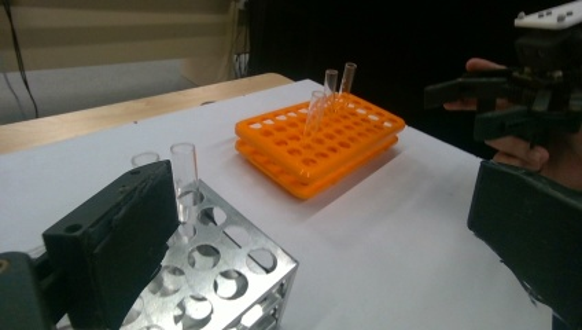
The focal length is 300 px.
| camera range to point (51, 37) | 122 cm |
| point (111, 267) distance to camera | 6 cm |
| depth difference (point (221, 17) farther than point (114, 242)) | 164 cm |
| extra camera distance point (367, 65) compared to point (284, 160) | 89 cm |
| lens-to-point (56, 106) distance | 158 cm |
